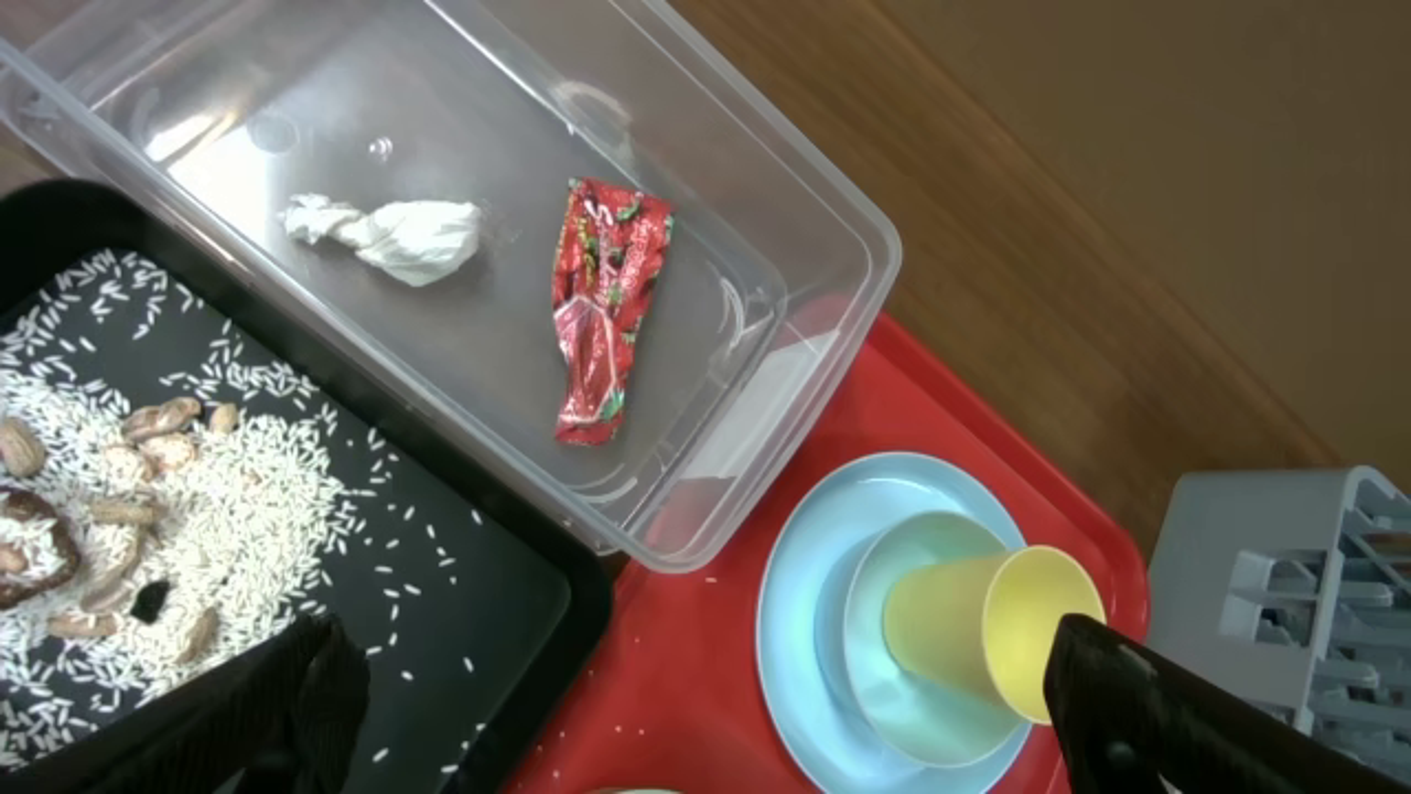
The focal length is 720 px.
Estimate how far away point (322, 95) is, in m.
0.333
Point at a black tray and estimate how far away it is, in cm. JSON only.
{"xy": [521, 609], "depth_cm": 32.0}
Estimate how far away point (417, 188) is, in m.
0.341
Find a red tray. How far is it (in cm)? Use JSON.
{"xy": [664, 726], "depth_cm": 33.3}
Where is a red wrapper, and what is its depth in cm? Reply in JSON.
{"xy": [614, 239], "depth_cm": 35.8}
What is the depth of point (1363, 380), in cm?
52.9
